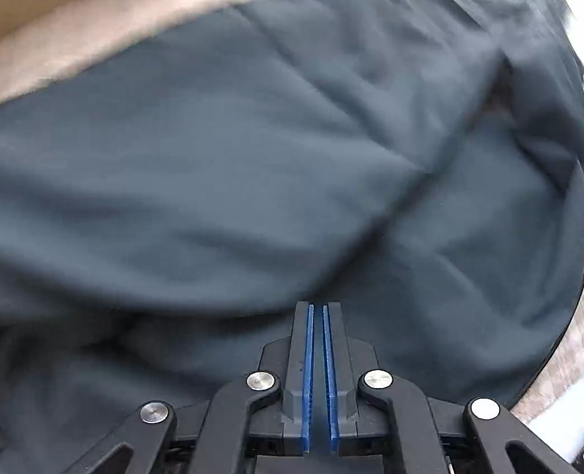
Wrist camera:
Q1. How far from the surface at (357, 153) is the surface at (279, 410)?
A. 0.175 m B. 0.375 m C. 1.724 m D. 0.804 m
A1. A.

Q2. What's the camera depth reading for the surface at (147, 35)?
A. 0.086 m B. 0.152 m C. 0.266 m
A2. C.

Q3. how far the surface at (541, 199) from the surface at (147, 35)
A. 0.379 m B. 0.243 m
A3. A.

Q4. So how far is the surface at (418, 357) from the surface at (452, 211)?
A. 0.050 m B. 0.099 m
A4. B.

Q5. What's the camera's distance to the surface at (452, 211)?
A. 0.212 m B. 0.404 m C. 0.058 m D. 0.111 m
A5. A.

